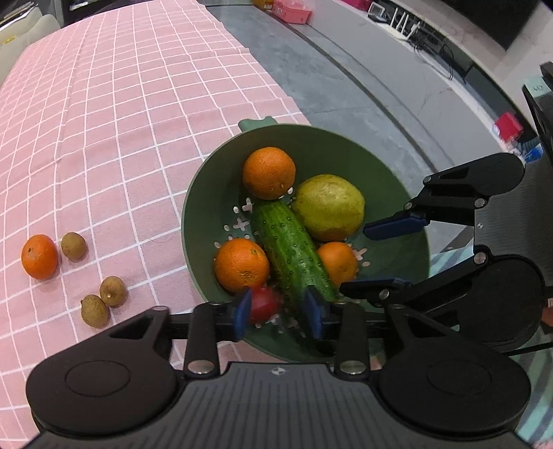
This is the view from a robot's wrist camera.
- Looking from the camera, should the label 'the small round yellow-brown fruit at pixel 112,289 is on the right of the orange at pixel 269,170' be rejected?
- Yes
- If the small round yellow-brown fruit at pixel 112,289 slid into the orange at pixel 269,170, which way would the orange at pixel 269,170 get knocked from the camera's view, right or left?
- Right
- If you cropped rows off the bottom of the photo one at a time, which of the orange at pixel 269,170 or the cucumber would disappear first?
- The cucumber
